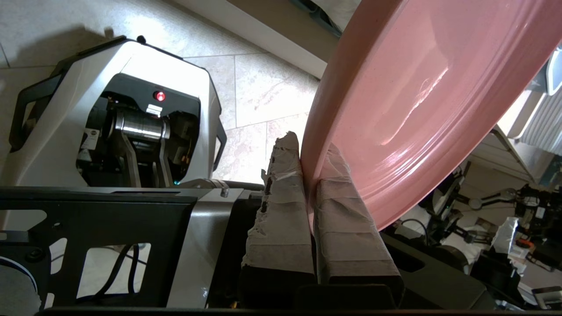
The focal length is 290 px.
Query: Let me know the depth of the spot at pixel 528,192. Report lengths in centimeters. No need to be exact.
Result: about 248 cm
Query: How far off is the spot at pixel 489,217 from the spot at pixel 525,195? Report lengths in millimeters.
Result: about 732 mm
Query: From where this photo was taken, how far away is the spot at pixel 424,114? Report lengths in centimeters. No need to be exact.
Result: about 20 cm
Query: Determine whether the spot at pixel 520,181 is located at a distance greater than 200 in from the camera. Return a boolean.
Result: false
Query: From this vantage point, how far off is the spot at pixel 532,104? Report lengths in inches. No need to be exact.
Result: about 31 in
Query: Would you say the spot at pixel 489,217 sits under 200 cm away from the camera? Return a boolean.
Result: false
